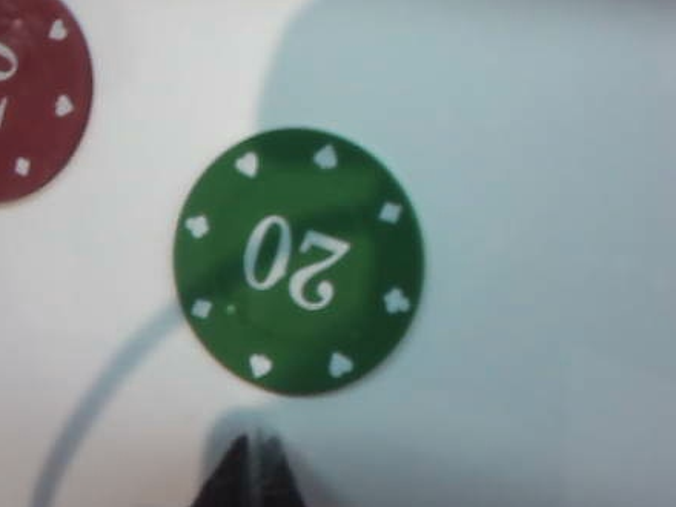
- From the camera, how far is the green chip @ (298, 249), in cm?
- about 10.3 centimetres
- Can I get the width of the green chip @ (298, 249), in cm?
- about 3.8 centimetres
